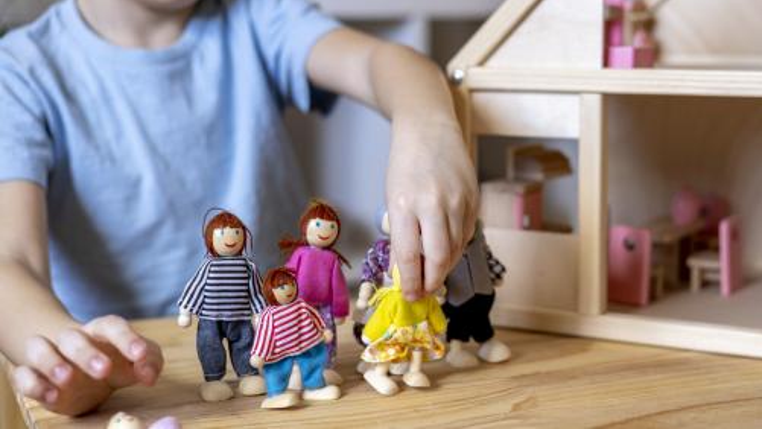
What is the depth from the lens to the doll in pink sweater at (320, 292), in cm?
79.9
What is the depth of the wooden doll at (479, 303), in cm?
88.1
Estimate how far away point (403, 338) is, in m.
0.80
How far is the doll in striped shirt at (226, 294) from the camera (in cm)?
76.9
